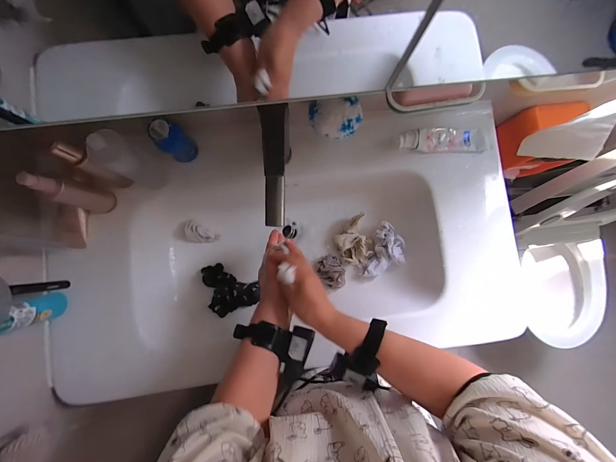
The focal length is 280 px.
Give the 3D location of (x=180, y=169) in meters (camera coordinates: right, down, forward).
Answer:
(-0.258, -0.125, 0.569)

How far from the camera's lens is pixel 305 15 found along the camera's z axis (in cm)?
43.6

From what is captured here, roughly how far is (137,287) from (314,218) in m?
0.39

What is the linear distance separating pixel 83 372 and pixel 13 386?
3.52 inches

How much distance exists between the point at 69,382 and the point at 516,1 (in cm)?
267.7

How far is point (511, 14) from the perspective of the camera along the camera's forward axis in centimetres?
176.4

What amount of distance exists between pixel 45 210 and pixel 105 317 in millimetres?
230

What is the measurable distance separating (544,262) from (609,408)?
914mm

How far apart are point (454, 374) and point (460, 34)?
2.155 feet

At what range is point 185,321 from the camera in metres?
0.56

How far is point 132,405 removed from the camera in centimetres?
65.8

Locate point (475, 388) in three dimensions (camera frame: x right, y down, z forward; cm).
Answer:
(17.3, 16.3, 29.1)

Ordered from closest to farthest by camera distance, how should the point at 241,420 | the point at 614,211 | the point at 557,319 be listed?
the point at 241,420 → the point at 614,211 → the point at 557,319

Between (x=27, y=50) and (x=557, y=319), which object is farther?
(x=557, y=319)

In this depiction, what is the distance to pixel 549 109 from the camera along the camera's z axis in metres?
0.75

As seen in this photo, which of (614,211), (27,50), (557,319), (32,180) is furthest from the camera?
(557,319)

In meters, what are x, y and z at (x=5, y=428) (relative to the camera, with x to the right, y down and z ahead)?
(-0.466, 0.305, 0.433)

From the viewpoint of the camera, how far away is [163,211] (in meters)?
0.57

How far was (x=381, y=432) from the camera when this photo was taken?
0.29 meters

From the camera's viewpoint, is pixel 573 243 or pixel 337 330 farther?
pixel 573 243

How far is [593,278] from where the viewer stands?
1.02m

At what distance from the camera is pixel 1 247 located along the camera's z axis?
32.8 centimetres

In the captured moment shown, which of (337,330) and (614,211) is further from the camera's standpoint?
(614,211)
